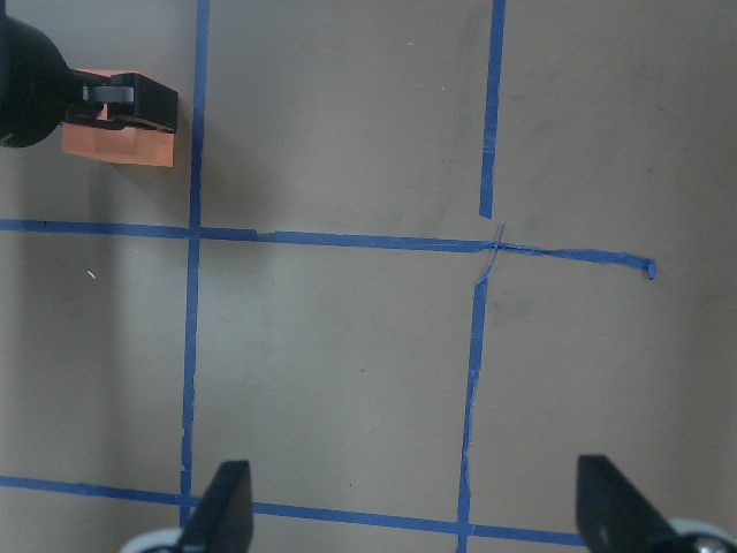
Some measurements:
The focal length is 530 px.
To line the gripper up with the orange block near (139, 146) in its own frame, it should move 193 millimeters left and 135 millimeters up.
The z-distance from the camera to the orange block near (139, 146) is 415 millimeters.
